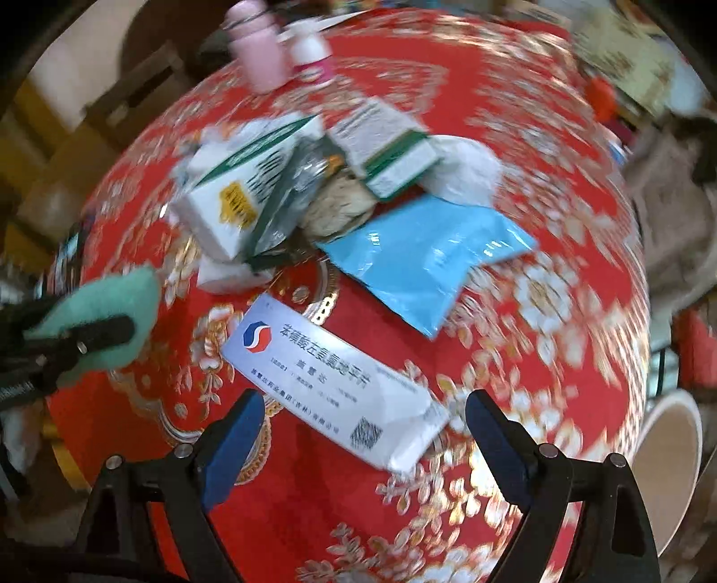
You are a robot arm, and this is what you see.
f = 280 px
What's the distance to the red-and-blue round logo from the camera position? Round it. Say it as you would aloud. Sixteen centimetres.
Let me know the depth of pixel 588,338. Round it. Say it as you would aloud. Fourteen centimetres.
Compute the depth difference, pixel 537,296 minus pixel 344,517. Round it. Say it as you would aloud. Three centimetres.
